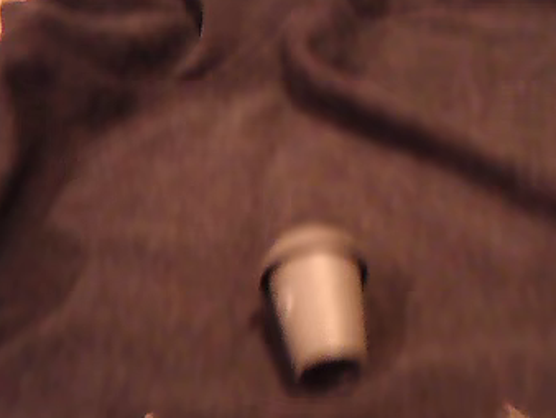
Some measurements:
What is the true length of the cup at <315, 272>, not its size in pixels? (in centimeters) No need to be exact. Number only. 5
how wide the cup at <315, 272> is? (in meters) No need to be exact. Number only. 0.03
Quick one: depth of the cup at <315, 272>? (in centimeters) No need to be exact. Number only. 22
